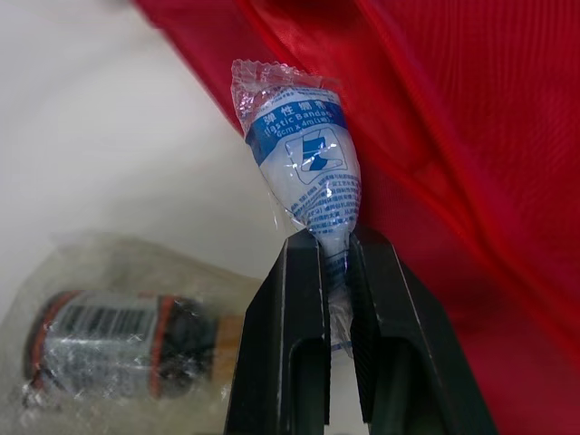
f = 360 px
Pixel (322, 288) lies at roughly 7 cm from the camera.
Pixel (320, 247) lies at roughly 8 cm from the camera.
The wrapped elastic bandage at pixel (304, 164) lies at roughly 9 cm from the camera.
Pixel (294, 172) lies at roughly 9 cm from the camera.
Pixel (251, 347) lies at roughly 6 cm from the camera.
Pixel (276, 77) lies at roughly 10 cm from the camera.
